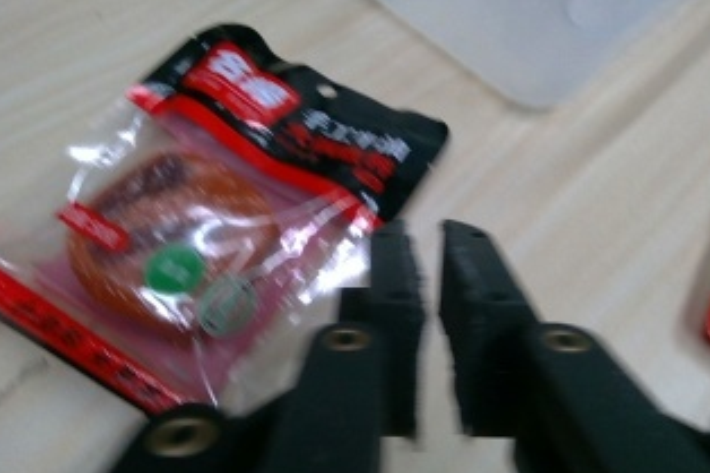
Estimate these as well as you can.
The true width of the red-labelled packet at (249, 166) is 0.138 meters.
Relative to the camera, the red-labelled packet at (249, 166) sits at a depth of 0.182 meters.
